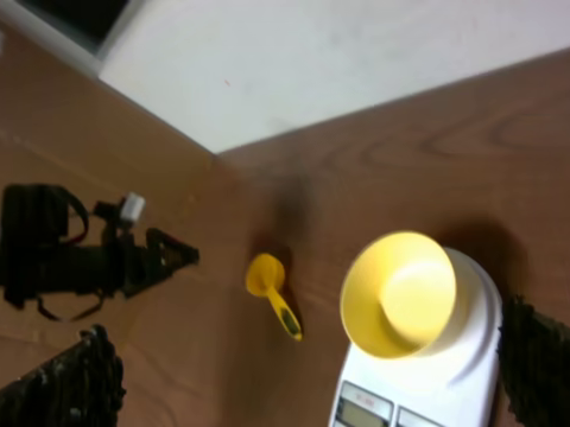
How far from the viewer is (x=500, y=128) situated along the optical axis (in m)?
0.441

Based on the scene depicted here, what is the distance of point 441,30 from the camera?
1.527 feet

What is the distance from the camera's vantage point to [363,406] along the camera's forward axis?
0.386 m

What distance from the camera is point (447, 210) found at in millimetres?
445

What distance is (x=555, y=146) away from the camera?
15.09 inches

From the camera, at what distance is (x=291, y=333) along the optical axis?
53.1 centimetres

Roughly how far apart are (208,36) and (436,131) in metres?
0.402

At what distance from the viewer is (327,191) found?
0.635 m

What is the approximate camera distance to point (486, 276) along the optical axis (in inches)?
13.85

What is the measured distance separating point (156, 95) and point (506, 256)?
82.0 centimetres

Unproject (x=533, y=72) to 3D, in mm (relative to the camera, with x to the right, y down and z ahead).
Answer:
(293, -166, 441)

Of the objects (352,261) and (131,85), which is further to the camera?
(131,85)

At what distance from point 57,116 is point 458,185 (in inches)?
34.33

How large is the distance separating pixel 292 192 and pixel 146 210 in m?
0.476

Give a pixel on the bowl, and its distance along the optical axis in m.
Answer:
(399, 291), 0.389 m

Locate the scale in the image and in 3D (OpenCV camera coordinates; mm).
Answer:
(441, 386), at (136, 150, 331)

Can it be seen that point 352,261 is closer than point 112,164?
Yes

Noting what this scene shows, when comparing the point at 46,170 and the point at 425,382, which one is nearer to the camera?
the point at 425,382

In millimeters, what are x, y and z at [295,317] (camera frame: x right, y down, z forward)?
(15, 145, 539)
